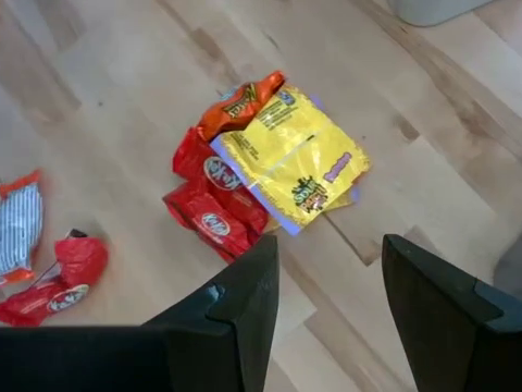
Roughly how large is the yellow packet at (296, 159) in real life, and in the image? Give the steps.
Real span ≈ 7.5 cm
Opposite edges: (257, 115), (334, 202)
Apparent span = √((334 - 257)² + (202 - 115)²) = 116 px
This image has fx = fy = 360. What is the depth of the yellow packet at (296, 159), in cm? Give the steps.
Depth = focal length × real span / apparent span = 360 × 7.5 / 116 = 23.3 cm
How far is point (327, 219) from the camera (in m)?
0.24
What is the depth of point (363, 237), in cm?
24.0
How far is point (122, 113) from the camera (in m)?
0.27
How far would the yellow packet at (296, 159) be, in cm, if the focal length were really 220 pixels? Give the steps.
Depth = focal length × real span / apparent span = 220 × 7.5 / 116 = 14.2 cm
